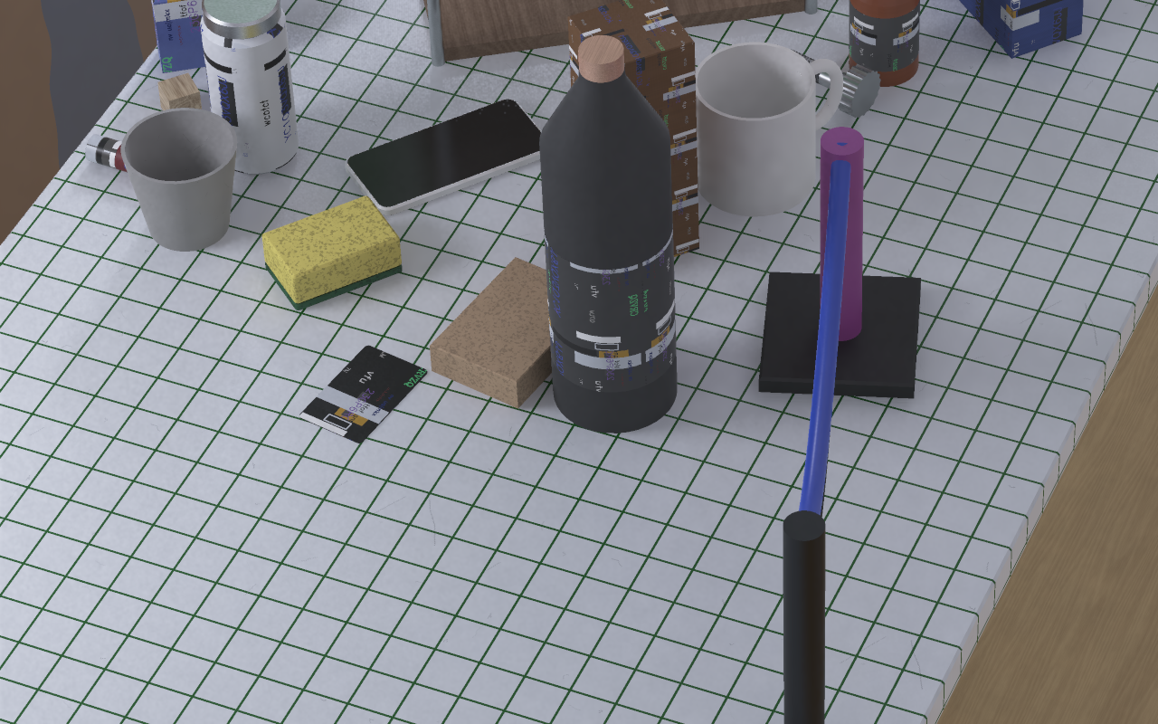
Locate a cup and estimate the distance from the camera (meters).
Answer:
[183, 176], 3.251 meters

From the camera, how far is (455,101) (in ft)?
10.944

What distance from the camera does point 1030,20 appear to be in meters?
3.331

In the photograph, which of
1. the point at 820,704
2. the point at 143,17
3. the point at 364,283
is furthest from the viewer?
the point at 143,17

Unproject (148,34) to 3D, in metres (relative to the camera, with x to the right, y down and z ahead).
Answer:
(-0.399, -0.303, 4.061)

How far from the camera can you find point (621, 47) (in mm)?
2887

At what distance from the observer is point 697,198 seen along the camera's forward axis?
3.170 meters

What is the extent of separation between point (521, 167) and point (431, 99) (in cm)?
10.8

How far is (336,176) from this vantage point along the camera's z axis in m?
3.278

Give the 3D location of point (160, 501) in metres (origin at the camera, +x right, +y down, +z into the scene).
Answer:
(-0.290, 0.097, 3.036)

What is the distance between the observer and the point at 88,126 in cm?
399.2

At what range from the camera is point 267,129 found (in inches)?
127.88

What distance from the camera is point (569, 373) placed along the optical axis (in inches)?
119.90

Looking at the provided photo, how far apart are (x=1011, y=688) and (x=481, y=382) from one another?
104.1 centimetres

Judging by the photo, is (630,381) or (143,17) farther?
(143,17)

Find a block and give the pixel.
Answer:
[179,93]

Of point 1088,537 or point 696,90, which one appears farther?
point 1088,537

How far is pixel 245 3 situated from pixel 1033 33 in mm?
607

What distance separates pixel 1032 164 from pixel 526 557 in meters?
0.541
